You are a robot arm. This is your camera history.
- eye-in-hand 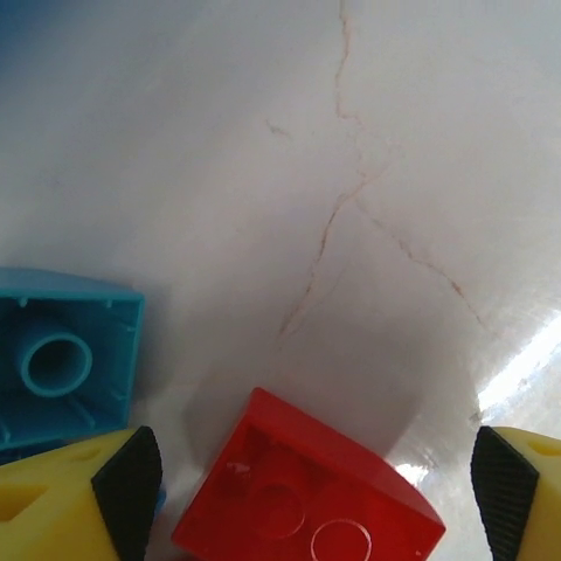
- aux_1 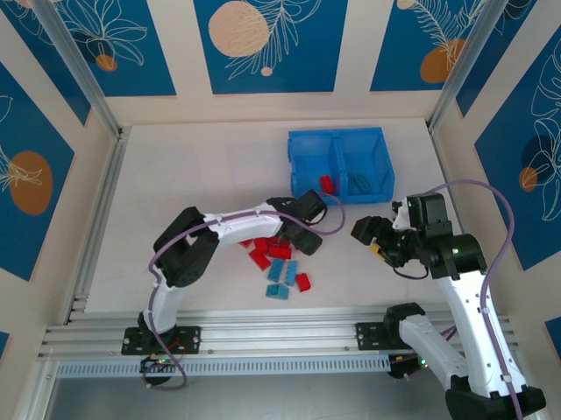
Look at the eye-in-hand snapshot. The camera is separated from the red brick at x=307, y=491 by 0.09 meters.
